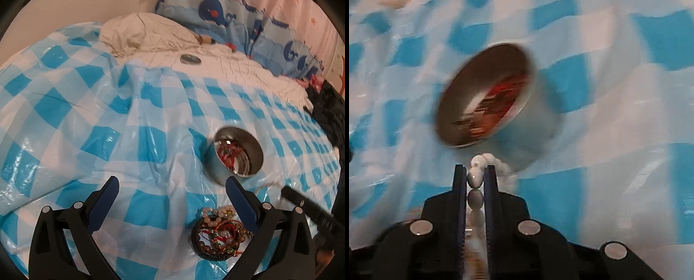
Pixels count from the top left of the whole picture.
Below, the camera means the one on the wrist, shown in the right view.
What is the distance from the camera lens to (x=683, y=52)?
0.157 metres

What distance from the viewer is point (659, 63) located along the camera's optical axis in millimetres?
156

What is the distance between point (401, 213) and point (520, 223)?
0.171m

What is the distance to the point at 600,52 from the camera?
0.207 metres

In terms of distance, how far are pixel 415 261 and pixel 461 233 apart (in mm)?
18

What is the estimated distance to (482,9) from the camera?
0.338 meters

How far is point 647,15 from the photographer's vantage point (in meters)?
0.179

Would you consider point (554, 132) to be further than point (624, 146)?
Yes

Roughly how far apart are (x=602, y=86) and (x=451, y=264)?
0.156 metres

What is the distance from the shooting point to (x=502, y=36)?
28.5 cm

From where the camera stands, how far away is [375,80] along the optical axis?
0.363 metres

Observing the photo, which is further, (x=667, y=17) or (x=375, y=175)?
(x=375, y=175)

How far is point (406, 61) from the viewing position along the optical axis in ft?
1.022

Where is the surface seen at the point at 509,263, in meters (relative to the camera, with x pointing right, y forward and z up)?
(-0.002, 0.075, -0.036)

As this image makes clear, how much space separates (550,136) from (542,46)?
0.098m

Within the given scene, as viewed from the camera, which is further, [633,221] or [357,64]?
[357,64]

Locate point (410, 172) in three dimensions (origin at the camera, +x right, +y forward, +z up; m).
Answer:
(-0.100, 0.236, -0.032)
